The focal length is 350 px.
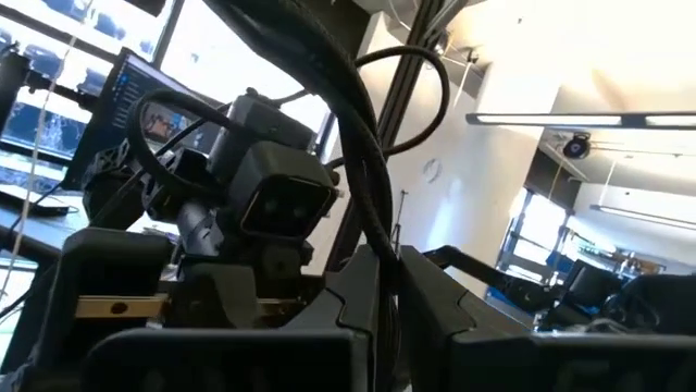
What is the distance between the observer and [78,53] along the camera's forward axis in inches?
99.50

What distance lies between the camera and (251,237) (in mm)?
199

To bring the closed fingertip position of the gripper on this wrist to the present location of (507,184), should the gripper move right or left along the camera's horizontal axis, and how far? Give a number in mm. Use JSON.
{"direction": "right", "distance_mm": 1407}

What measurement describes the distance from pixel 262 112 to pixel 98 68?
3.122m

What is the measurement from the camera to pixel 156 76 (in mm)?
930

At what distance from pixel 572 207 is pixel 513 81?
8.125 feet

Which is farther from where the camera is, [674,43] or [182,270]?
[674,43]

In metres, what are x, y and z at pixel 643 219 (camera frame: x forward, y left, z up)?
(4.342, -3.637, -0.247)

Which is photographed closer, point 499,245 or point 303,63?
point 303,63

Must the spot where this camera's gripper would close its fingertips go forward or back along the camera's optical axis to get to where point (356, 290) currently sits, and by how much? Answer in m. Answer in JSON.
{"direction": "back", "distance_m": 0.036}

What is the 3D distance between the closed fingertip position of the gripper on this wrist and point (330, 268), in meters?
0.526

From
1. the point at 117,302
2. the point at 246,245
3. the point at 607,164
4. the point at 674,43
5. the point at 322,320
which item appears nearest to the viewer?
the point at 322,320

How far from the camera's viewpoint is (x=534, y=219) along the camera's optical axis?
175.60 inches

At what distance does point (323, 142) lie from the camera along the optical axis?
3558 mm

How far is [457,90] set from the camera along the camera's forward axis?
346.8cm

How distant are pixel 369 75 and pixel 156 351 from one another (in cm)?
367.8

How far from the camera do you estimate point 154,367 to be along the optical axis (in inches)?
1.41

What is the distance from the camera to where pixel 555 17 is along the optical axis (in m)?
2.691

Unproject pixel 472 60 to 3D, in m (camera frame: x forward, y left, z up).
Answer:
(3.420, -1.182, 1.357)

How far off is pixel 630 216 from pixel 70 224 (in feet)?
18.145

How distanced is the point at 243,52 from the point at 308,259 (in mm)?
3286

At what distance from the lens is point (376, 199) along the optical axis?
0.323 ft

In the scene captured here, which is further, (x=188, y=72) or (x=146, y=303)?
(x=188, y=72)

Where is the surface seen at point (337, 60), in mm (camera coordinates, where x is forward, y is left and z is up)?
(77, 3, 31)

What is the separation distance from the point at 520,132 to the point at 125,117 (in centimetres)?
312.4

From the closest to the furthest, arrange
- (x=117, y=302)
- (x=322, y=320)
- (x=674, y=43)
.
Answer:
1. (x=322, y=320)
2. (x=117, y=302)
3. (x=674, y=43)

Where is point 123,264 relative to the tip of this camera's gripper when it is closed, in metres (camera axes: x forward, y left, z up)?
(0.037, 0.106, -0.008)
